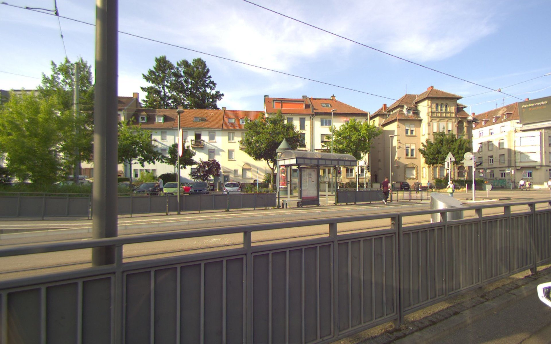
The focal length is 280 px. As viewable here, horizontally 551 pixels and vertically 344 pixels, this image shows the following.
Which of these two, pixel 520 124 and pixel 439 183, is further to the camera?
pixel 439 183

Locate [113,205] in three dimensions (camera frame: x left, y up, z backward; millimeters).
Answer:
(6712, -1222, -11577)

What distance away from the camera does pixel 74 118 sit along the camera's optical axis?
21.3 meters

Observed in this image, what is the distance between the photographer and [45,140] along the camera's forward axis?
751 inches

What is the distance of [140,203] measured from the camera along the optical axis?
476 inches

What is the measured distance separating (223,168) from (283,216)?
123 feet

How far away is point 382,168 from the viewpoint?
5620 cm

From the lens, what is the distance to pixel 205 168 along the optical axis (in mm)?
41087

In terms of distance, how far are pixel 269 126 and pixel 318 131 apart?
15.9 meters

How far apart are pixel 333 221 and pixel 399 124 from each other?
4702 cm

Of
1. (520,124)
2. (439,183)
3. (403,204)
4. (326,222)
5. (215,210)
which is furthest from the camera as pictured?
(439,183)

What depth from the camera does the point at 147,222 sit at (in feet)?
31.3

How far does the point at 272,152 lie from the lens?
3808 cm

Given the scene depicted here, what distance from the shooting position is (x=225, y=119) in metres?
49.8

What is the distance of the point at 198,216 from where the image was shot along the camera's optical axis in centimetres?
1077

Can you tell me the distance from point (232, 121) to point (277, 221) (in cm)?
4091

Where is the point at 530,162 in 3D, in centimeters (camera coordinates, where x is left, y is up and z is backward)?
(-5324, 229, -5957)

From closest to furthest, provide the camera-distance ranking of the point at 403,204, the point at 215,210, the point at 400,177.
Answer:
the point at 215,210
the point at 403,204
the point at 400,177

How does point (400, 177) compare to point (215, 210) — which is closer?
point (215, 210)

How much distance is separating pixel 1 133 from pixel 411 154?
5476cm

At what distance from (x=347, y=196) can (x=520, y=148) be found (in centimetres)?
6377

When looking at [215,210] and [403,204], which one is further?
[403,204]

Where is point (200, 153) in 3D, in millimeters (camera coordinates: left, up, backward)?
(13074, 3365, -47650)
